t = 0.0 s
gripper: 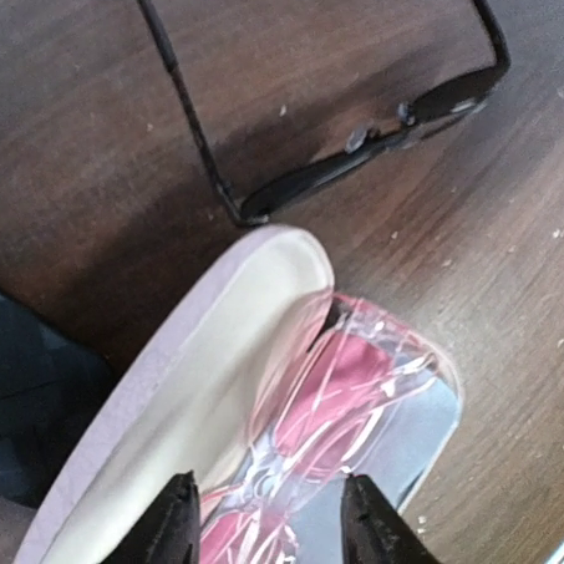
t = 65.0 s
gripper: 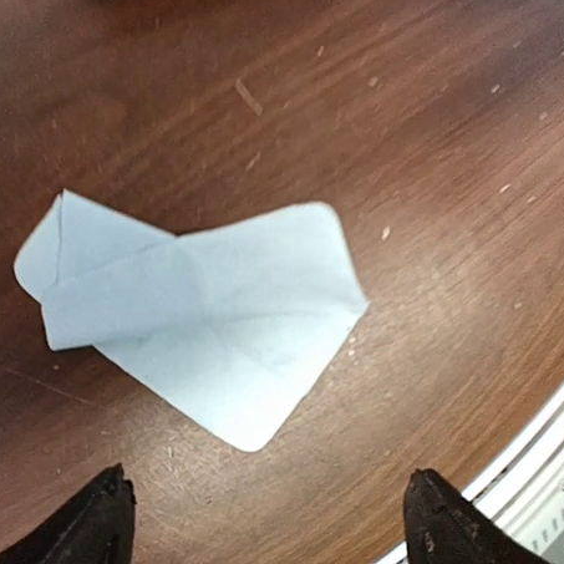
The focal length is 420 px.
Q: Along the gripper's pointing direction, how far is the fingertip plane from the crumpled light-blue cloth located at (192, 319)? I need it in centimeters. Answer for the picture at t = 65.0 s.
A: The approach depth from the fingertips to the crumpled light-blue cloth located at (192, 319) is about 8.5 centimetres.
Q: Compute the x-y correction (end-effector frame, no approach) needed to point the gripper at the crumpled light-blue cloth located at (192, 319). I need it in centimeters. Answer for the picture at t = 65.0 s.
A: The horizontal and vertical correction to target the crumpled light-blue cloth located at (192, 319) is 3.2 centimetres to the left and 0.1 centimetres up.
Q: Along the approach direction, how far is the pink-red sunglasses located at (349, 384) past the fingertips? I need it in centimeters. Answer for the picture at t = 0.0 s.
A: Depth-wise, along the approach, the pink-red sunglasses located at (349, 384) lie in front of the fingers by 4.9 centimetres.
